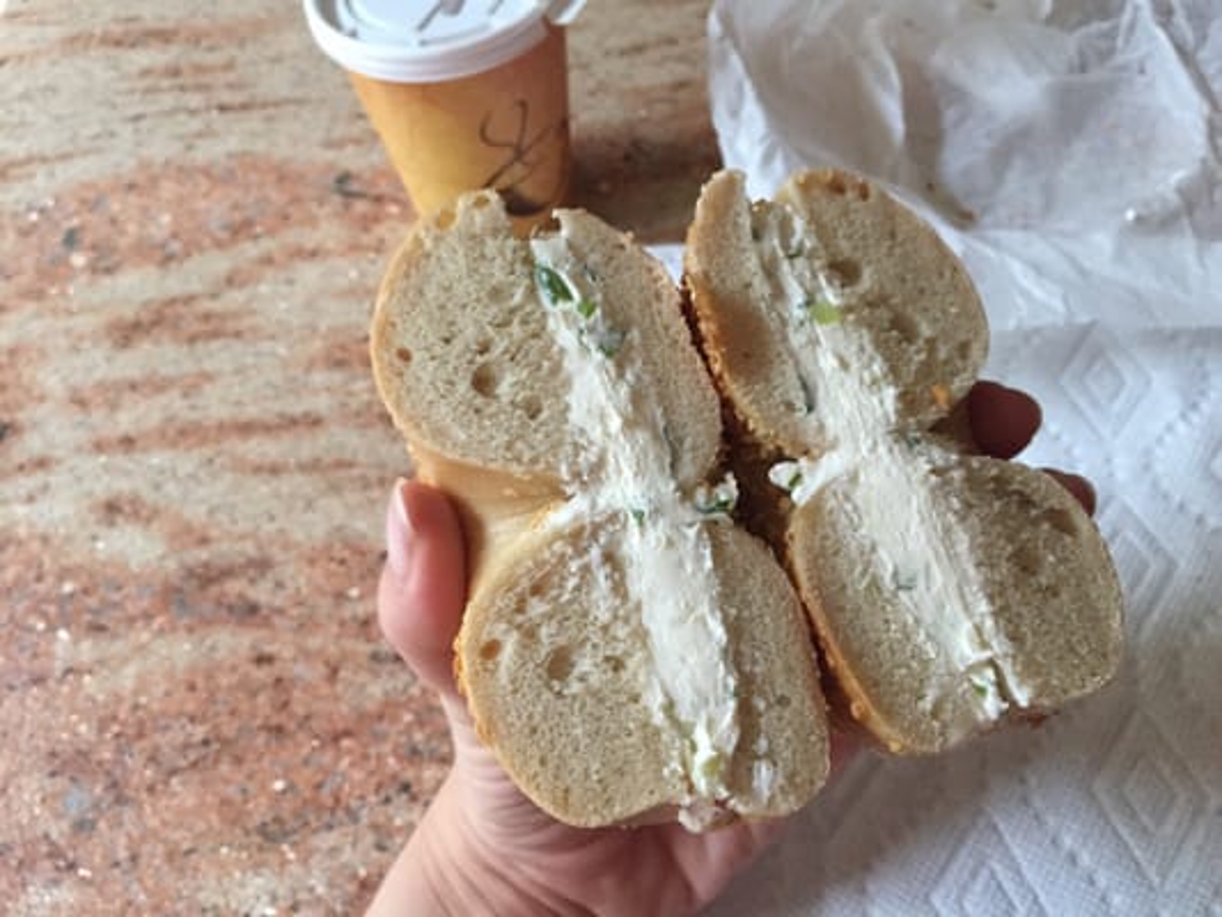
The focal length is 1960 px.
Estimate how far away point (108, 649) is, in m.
0.430
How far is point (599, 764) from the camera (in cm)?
31.0
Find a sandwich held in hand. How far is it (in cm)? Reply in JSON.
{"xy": [597, 528], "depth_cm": 32.1}
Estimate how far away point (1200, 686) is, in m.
0.384
